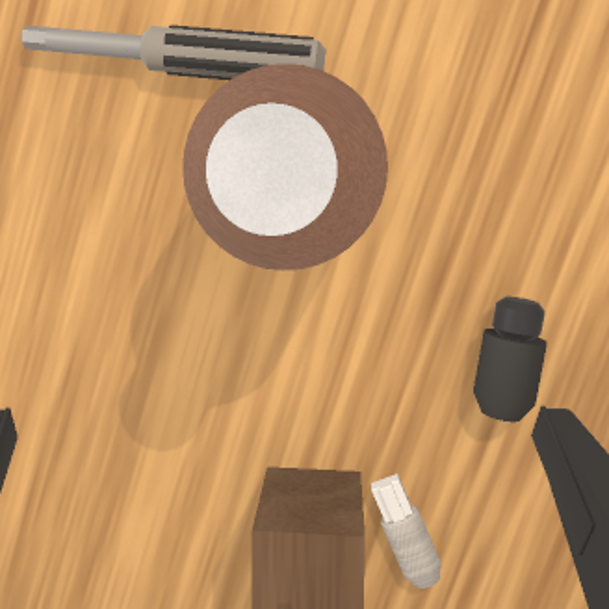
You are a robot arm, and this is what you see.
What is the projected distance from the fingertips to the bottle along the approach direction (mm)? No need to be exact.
67
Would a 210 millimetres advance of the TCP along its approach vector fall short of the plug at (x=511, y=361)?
No
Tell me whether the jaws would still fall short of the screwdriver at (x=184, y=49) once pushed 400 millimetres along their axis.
No
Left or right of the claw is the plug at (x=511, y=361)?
right
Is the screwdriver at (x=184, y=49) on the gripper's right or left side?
left
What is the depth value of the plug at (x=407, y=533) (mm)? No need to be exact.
298
